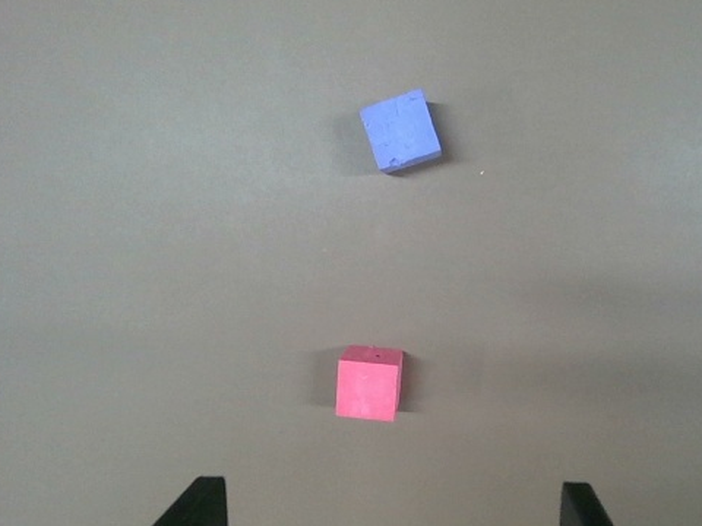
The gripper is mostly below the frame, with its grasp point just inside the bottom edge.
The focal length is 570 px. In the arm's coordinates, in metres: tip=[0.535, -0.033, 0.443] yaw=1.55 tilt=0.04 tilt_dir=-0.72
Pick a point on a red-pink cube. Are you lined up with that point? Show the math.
Red-pink cube: pixel (369, 370)
Where the gripper would land: (431, 309)
Error right in the image ≈ -0.061 m
Error up in the image ≈ -0.052 m
Image right, in the arm's axes = (cos(yaw), sin(yaw)) = (cos(1.55), sin(1.55)) = (0.021, 1.000)
Image up, in the arm's axes = (-sin(yaw), cos(yaw)) = (-1.000, 0.021)
Move = error right · image right + error up · image up = -0.061 · (0.021, 1.000) + (-0.052) · (-1.000, 0.021) = (0.051, -0.062) m
Goal = tip + move = (0.535, -0.033) + (0.051, -0.062) = (0.586, -0.095) m
Distance to move = √(0.051² + (-0.062)²) = 0.080 m
Lined up (within 0.02 m)? 0.080 ≥ 0.02, so no
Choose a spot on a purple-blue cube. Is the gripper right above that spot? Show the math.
Purple-blue cube: pixel (398, 124)
Where the gripper would land: (431, 309)
Error right in the image ≈ -0.026 m
Error up in the image ≈ 0.181 m
Image right, in the arm's axes = (cos(yaw), sin(yaw)) = (cos(1.55), sin(1.55)) = (0.021, 1.000)
Image up, in the arm's axes = (-sin(yaw), cos(yaw)) = (-1.000, 0.021)
Move = error right · image right + error up · image up = -0.026 · (0.021, 1.000) + 0.181 · (-1.000, 0.021) = (-0.182, -0.022) m
Goal = tip + move = (0.535, -0.033) + (-0.182, -0.022) = (0.353, -0.055) m
Distance to move = √((-0.182)² + (-0.022)²) = 0.183 m
Lined up (within 0.02 m)? 0.183 ≥ 0.02, so no
